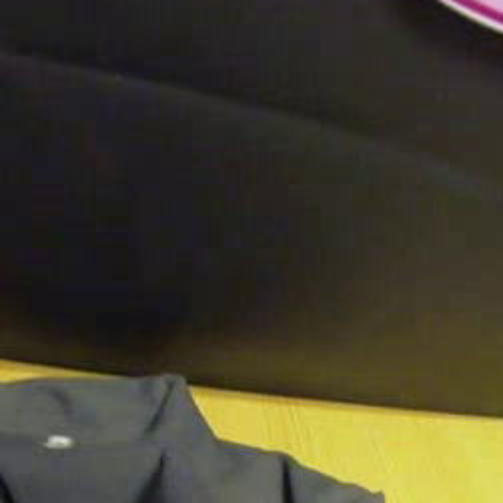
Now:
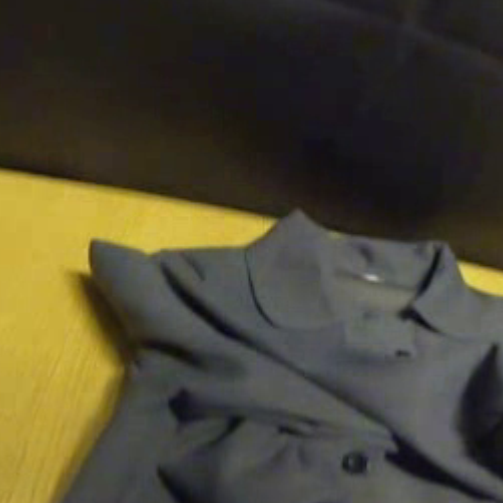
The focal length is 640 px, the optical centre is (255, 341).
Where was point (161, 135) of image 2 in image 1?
out of view
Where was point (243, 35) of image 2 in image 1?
out of view
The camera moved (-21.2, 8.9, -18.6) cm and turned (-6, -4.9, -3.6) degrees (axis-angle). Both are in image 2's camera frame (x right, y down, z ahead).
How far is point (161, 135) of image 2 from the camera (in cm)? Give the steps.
In image 1: out of view, so can't triangulate
Depth by eye ≈ 53.3 cm
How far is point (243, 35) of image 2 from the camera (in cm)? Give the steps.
In image 1: out of view, so can't triangulate
Depth by eye ≈ 43.9 cm
